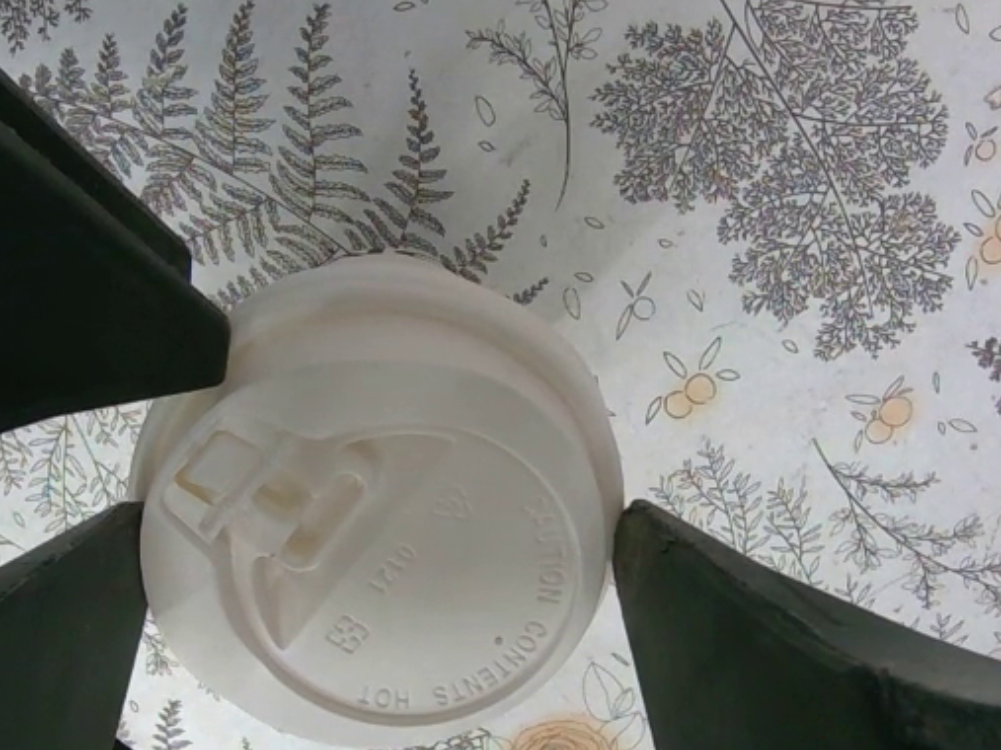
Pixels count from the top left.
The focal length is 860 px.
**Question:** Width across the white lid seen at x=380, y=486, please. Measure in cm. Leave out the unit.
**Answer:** 7.5

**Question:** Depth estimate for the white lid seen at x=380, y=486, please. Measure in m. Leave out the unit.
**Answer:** 0.137

